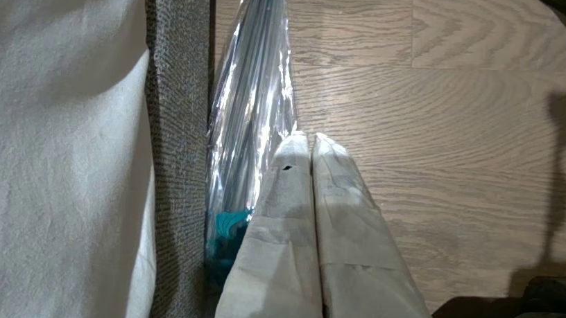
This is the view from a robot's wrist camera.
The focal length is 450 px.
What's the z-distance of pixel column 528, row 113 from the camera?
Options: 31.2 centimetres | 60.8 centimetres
60.8 centimetres
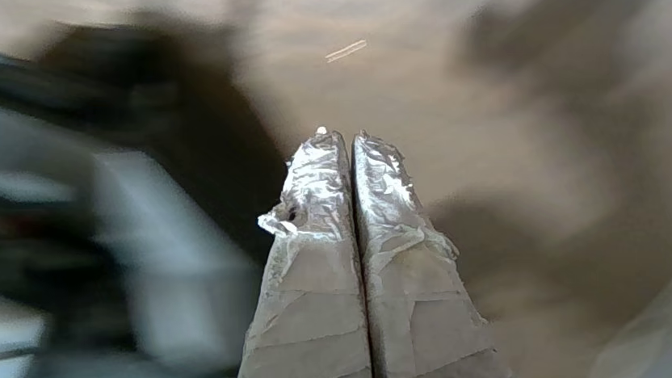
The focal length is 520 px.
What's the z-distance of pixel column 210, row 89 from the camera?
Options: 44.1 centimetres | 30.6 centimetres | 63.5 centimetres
63.5 centimetres
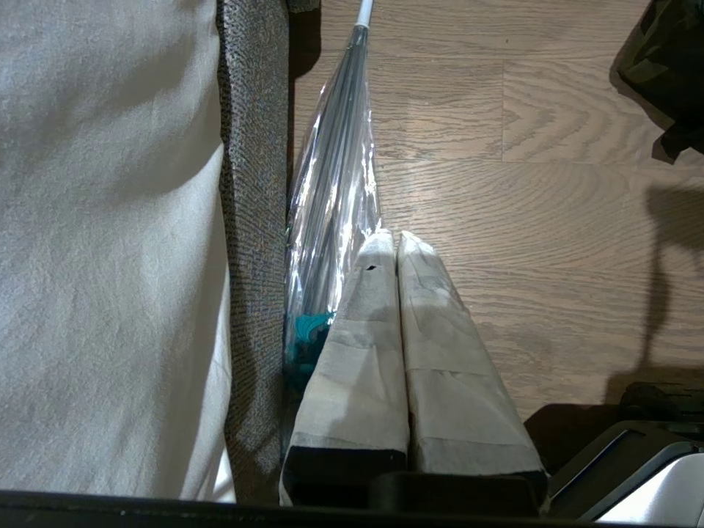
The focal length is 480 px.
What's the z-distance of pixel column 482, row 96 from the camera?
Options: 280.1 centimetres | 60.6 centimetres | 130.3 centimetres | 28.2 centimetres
60.6 centimetres
